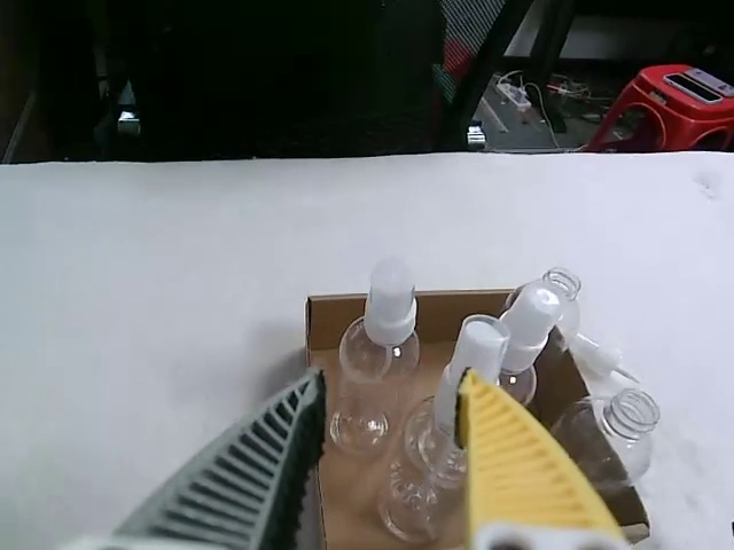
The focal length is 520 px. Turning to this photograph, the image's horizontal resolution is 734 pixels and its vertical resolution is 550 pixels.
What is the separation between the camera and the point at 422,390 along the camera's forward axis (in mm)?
347

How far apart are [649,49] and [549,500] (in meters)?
2.66

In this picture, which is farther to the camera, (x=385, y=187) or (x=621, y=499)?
(x=385, y=187)

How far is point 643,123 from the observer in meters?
1.55

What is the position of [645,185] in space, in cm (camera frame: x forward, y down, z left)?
(55.1, -9.8, -29.3)

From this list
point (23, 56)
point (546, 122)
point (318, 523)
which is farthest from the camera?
point (546, 122)

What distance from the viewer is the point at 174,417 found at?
31.9cm

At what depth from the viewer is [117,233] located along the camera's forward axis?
0.42m

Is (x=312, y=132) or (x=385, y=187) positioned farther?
(x=312, y=132)

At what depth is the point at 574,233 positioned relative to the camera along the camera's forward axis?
483 millimetres

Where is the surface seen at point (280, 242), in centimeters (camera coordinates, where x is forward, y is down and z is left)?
(43.4, -2.9, 7.4)

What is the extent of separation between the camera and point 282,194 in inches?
18.81

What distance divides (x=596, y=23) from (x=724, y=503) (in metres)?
2.32

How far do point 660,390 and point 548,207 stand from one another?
201 millimetres

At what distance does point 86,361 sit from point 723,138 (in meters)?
1.69

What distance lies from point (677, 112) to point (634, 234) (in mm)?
1182

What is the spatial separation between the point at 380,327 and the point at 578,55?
7.984ft

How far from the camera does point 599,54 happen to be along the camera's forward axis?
225.8 centimetres

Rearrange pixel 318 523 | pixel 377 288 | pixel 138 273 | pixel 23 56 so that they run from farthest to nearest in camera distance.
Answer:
1. pixel 23 56
2. pixel 138 273
3. pixel 318 523
4. pixel 377 288

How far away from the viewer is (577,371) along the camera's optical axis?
30.8 centimetres

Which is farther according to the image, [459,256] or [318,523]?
[459,256]

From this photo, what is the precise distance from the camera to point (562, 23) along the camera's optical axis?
6.786ft

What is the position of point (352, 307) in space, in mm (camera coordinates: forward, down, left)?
(333, 20, 10)
